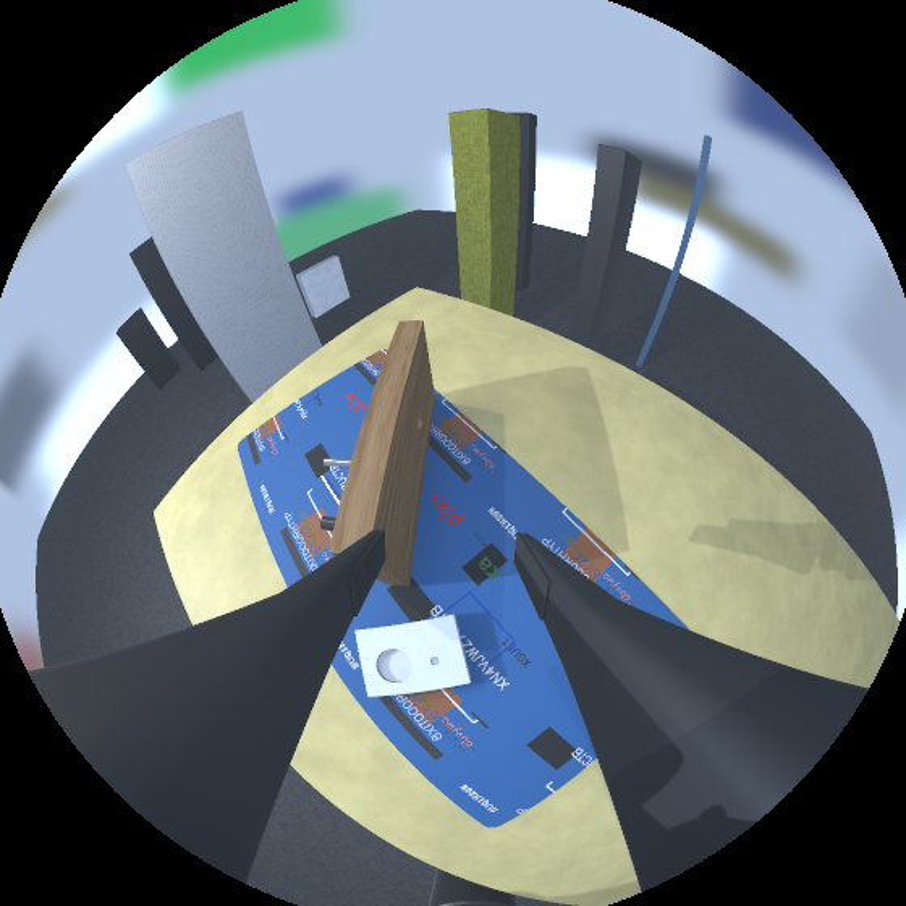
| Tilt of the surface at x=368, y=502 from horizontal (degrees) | 1 |
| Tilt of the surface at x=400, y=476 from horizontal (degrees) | 90 |
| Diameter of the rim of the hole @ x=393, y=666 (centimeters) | 3 |
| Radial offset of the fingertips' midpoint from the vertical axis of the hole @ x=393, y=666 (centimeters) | 9 |
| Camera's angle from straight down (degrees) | 33 |
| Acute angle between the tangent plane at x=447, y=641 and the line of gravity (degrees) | 90 |
